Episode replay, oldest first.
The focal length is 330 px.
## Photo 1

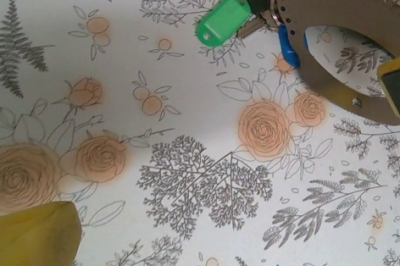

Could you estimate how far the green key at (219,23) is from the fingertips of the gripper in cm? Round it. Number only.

16

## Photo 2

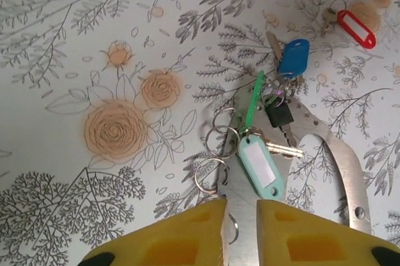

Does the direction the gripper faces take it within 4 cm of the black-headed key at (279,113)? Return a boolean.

false

